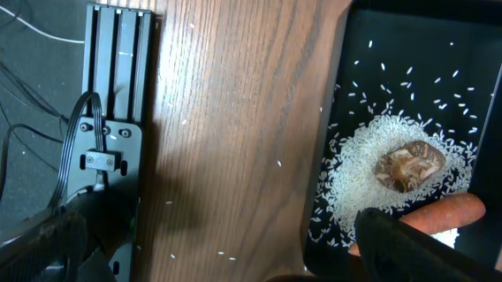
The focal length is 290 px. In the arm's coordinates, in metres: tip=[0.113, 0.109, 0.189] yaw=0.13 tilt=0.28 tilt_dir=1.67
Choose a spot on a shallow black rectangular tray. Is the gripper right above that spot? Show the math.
Shallow black rectangular tray: pixel (434, 31)
Where the gripper would land: (219, 121)
Gap right in the image ≈ 0.205 m
Gap up in the image ≈ 0.090 m
Image right, in the arm's axes = (cos(yaw), sin(yaw)) = (cos(0.13), sin(0.13)) = (0.992, 0.130)
Image up, in the arm's axes = (-sin(yaw), cos(yaw)) = (-0.130, 0.992)
Move = gap right × image right + gap up × image up = 0.205 × (0.992, 0.130) + 0.090 × (-0.130, 0.992) = (0.192, 0.116) m
New position = tip + move = (0.113, 0.109) + (0.192, 0.116) = (0.305, 0.225) m
Length of the move = √(0.192² + 0.116²) = 0.224 m
Lined up (within 0.02 m)? 0.224 ≥ 0.02, so no
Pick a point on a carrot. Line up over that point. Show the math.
Carrot: pixel (458, 210)
Where the gripper would land: (219, 121)
Gap right in the image ≈ 0.234 m
Gap up in the image ≈ -0.081 m
Image right, in the arm's axes = (cos(yaw), sin(yaw)) = (cos(0.13), sin(0.13)) = (0.992, 0.130)
Image up, in the arm's axes = (-sin(yaw), cos(yaw)) = (-0.130, 0.992)
Move = gap right × image right + gap up × image up = 0.234 × (0.992, 0.130) + (-0.081) × (-0.130, 0.992) = (0.243, -0.050) m
New position = tip + move = (0.113, 0.109) + (0.243, -0.050) = (0.356, 0.059) m
Length of the move = √(0.243² + (-0.050)²) = 0.248 m
Lined up before the move (within 0.02 m)? 0.248 ≥ 0.02, so no
